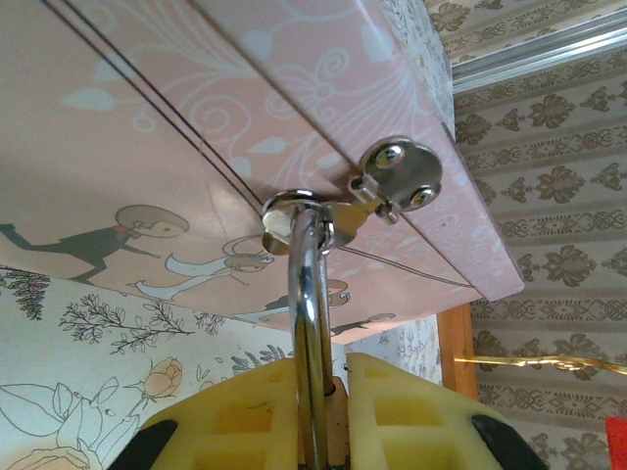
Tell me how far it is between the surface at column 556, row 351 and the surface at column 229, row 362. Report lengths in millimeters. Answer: 590 millimeters.
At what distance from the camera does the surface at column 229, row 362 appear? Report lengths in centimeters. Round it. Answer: 20 centimeters.
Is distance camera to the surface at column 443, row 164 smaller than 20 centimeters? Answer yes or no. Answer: Yes.
